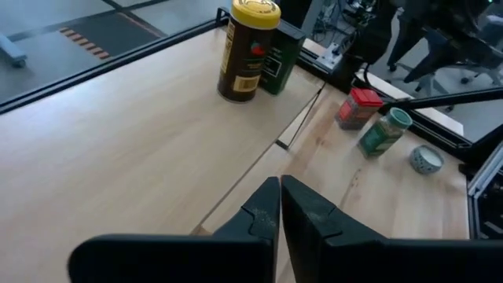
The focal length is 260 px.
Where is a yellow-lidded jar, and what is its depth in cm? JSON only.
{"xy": [255, 14], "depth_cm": 23.9}
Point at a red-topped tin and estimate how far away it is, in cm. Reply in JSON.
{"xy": [365, 97], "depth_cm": 52.3}
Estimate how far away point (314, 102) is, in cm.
60.6
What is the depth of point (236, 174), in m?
0.246
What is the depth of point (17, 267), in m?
0.159
